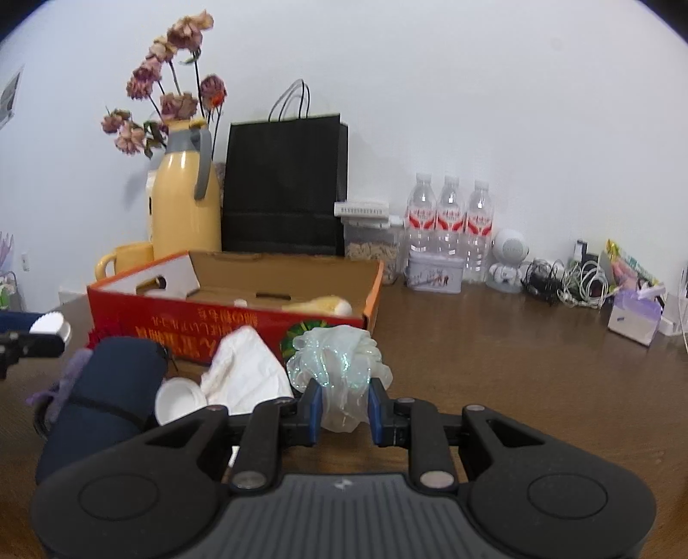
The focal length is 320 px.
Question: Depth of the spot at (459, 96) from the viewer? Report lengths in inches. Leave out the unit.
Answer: 22.3

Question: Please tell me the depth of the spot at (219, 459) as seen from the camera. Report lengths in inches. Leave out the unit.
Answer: 3.0

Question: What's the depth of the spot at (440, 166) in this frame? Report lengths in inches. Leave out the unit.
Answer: 24.9

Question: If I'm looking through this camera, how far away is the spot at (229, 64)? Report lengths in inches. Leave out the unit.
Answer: 24.0

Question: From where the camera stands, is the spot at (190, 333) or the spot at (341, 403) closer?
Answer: spot at (341, 403)

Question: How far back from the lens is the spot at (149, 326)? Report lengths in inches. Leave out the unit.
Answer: 11.1

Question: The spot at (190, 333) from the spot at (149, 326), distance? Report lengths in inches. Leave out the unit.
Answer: 2.2

